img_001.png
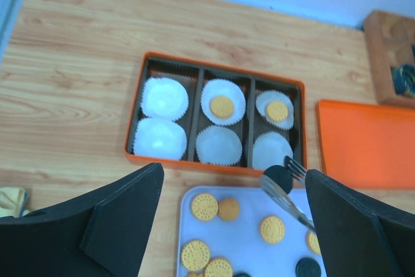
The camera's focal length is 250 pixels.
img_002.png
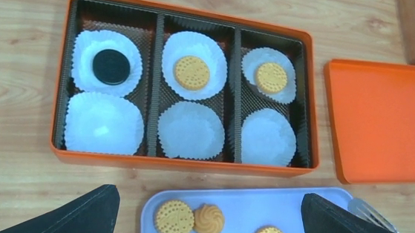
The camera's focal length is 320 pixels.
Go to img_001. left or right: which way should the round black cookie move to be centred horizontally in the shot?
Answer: left
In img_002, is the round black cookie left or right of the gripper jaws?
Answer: left
